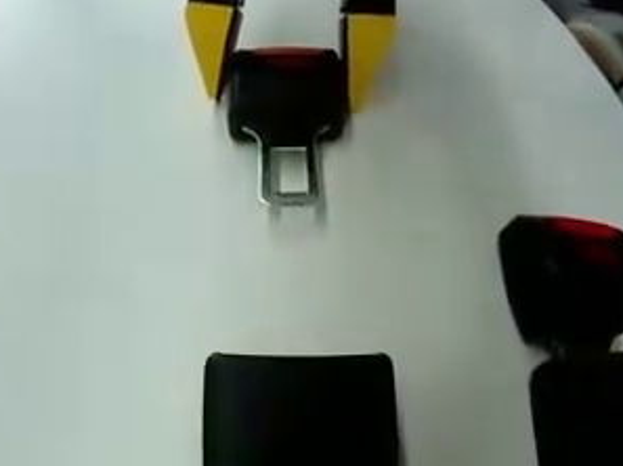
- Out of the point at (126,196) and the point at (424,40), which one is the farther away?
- The point at (424,40)
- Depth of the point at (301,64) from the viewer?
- 198 mm
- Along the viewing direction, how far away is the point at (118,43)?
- 255 mm
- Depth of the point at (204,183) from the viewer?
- 191 mm
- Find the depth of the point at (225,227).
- 179 mm
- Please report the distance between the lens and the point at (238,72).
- 197 mm
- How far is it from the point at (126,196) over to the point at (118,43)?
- 138 mm
